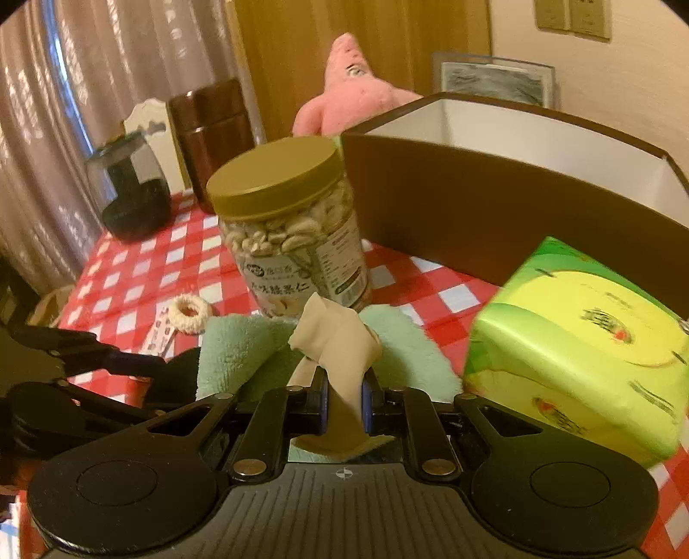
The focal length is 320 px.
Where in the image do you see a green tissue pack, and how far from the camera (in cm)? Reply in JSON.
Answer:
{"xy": [581, 344], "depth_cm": 12.2}

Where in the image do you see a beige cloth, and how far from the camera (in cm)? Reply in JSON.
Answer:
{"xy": [336, 344], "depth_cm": 13.1}

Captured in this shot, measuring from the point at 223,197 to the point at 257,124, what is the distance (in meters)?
0.441

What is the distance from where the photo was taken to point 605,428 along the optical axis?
0.344ft

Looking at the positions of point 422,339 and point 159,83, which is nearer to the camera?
point 422,339

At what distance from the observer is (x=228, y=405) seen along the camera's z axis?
0.271 ft

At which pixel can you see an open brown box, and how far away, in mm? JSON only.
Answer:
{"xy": [474, 207], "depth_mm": 230}

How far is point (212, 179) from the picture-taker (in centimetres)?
20.1

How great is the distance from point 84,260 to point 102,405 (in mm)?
1796

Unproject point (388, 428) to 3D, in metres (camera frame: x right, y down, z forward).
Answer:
(0.014, 0.040, 0.091)

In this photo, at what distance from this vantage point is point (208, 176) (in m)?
0.412

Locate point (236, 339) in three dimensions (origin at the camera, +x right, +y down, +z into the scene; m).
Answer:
(-0.057, 0.022, 0.164)

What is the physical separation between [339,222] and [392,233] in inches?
4.69

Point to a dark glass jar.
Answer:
(129, 194)

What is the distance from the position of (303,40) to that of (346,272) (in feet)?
1.568

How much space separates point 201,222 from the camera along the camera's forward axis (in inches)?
17.31

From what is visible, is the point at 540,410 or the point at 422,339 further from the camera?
the point at 422,339

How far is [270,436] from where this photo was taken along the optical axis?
6.8cm

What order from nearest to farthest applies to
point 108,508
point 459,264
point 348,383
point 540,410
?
point 108,508
point 348,383
point 540,410
point 459,264

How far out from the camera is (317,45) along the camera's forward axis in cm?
43.7

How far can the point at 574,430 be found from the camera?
0.412 ft
